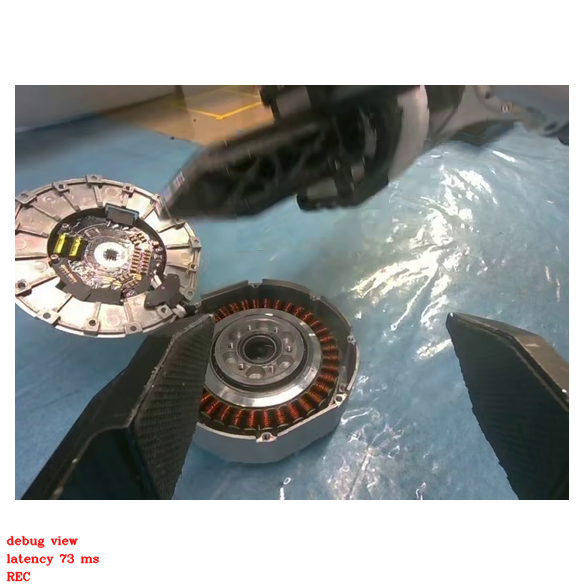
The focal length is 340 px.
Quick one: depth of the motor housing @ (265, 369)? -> 6.2 in
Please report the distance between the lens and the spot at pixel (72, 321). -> 5.8 in
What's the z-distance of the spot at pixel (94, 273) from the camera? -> 6.4 in
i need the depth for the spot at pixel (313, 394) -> 5.9 in
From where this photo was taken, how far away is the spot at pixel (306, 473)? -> 6.3 in
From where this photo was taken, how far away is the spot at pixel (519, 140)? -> 21.5 in
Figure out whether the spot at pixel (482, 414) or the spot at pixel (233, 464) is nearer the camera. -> The spot at pixel (482, 414)
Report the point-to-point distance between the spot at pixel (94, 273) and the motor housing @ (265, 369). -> 3.8 in
